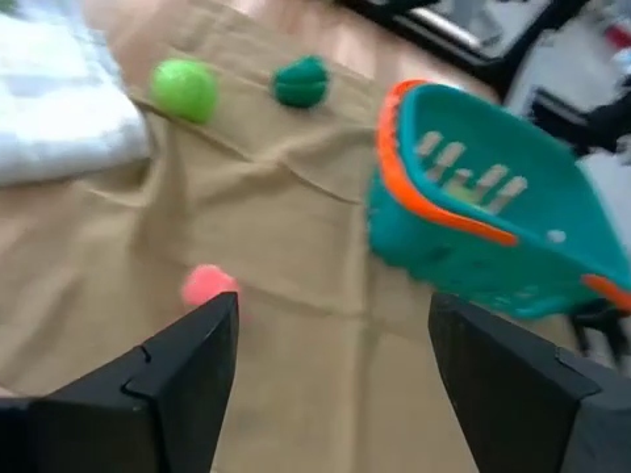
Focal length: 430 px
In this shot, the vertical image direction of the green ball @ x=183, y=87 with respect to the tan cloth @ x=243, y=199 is up.
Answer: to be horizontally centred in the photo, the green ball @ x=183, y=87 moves right.
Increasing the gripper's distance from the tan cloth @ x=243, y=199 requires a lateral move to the right.
